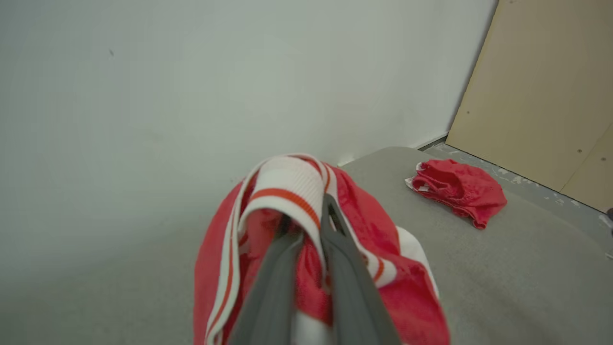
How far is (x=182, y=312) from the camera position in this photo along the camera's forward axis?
1.024 feet

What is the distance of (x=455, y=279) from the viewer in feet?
1.133

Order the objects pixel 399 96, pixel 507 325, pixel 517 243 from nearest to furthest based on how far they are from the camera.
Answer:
pixel 507 325 → pixel 517 243 → pixel 399 96

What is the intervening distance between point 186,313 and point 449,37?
3.510 ft

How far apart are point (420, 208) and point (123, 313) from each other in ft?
1.773

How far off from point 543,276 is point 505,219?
14.4 cm

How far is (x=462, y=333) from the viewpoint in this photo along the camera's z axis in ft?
0.922

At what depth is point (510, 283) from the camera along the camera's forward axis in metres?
0.339

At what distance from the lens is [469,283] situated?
33.9cm

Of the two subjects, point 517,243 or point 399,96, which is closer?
point 517,243

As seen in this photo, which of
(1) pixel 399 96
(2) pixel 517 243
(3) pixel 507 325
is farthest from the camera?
(1) pixel 399 96

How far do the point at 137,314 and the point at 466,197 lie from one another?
1.893ft

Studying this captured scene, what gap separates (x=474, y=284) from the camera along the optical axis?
1.109 ft

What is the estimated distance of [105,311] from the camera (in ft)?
1.038

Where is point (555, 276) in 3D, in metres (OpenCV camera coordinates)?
(0.389, 0.145, 0.347)

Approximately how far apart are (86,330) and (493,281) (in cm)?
57.8

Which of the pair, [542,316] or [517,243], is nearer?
[542,316]

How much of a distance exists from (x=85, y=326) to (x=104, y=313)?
0.025 meters

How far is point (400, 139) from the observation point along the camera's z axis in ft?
2.914

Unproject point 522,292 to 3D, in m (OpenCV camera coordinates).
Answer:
(0.314, 0.158, 0.327)

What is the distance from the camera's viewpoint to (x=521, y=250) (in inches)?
15.51

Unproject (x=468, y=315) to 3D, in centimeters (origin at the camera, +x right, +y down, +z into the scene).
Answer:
(21.1, 17.3, 30.0)
